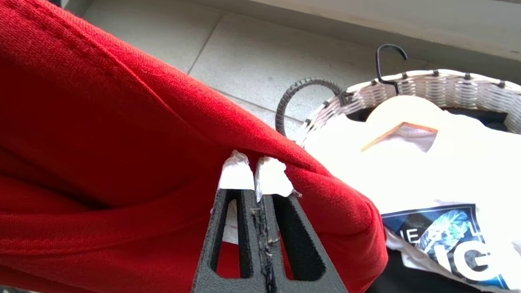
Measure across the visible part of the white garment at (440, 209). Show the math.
Actual span: about 20.6 cm
Edges: (429, 270), (459, 116)
Apparent span = sqrt((459 - 429)^2 + (270 - 116)^2) = 157 px
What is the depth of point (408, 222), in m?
0.457
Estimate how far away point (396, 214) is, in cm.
46.6
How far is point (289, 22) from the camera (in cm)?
101.3
